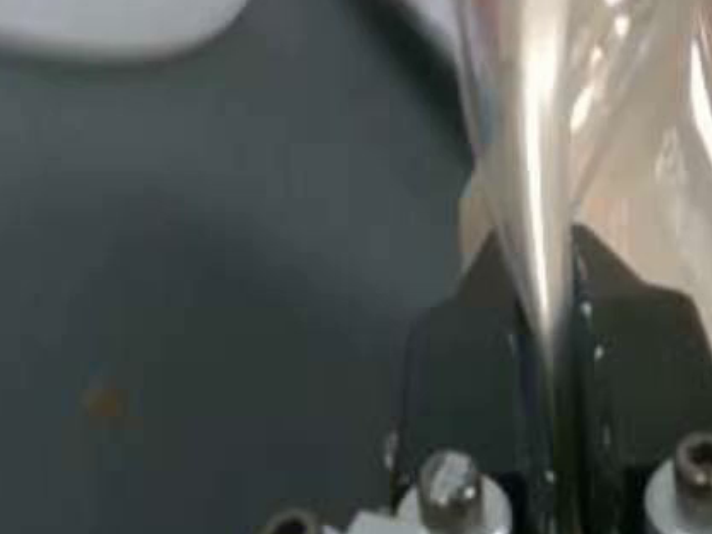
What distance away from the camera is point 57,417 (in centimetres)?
16.7

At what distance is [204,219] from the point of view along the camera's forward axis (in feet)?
0.721

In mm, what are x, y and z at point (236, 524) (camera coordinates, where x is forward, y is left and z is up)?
(169, 23, -38)

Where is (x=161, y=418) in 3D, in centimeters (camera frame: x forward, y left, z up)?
(17.6, 3.8, -2.3)

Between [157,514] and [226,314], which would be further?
[226,314]

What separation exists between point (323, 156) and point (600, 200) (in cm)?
11.2

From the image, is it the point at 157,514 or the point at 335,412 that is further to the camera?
the point at 335,412

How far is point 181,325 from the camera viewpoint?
0.195m

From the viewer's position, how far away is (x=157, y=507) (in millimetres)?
164

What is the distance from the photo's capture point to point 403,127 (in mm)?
299

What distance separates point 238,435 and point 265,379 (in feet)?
0.051

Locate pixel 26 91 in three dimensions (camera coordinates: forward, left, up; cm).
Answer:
(22.1, 8.2, 3.3)

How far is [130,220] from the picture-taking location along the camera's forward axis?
0.683 ft

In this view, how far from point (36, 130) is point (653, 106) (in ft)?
0.480

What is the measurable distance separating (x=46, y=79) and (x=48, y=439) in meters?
0.091

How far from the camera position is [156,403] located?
0.178 meters

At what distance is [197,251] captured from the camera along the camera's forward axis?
212 millimetres

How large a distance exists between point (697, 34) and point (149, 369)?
0.129 meters

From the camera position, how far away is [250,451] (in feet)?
0.594
